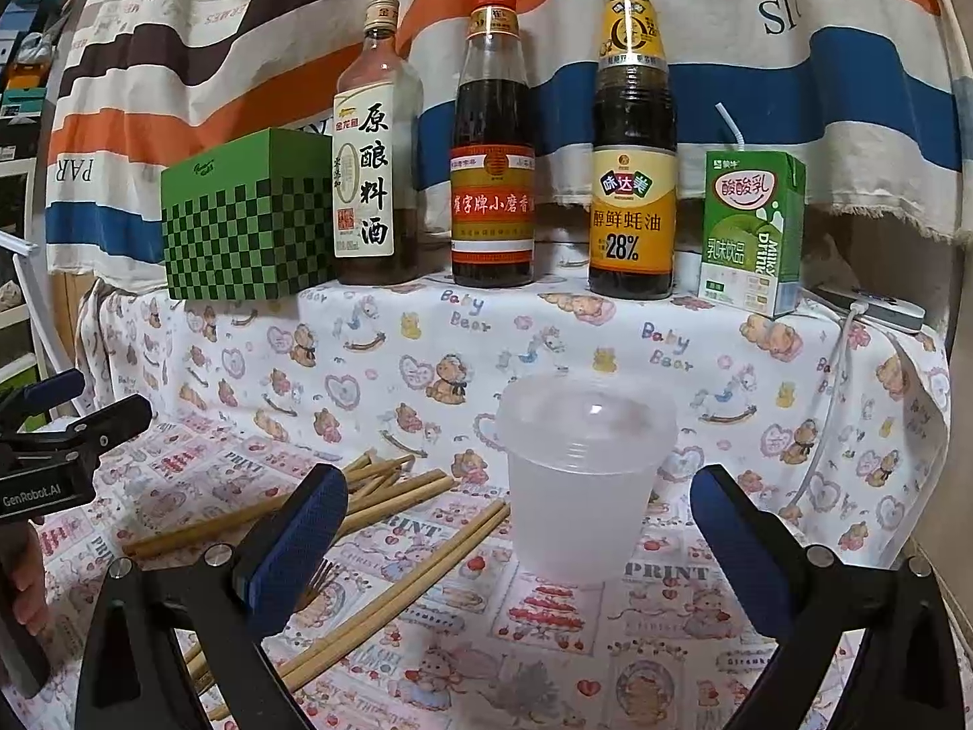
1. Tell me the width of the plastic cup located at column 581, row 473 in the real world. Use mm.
I'd say 74 millimeters.
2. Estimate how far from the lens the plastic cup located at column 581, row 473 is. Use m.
0.175 meters.
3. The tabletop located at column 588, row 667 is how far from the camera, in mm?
Estimated at 151 millimeters.
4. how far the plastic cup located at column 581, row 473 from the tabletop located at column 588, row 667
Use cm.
Around 10.1 centimeters, point to point.
